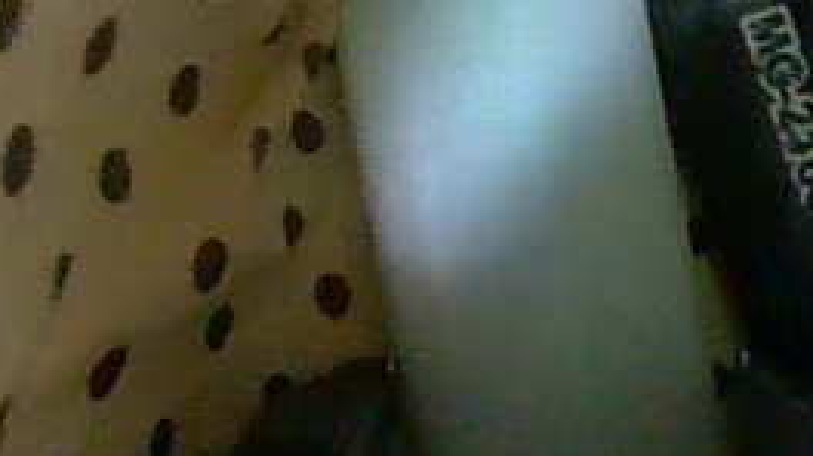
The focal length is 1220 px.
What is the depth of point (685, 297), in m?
0.10
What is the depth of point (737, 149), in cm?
10.4
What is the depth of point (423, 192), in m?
0.10
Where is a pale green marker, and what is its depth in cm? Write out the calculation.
Pixel: (531, 297)
Edge pixels: (417, 436), (714, 382)
Size in pixels = sqrt((714 - 417)^2 + (436 - 382)^2) = 302 px
True size ≈ 2.4 cm
Distance from the camera = focal length * true size / size in pixels = 1220 * 2.4 / 302 = 9.7 cm
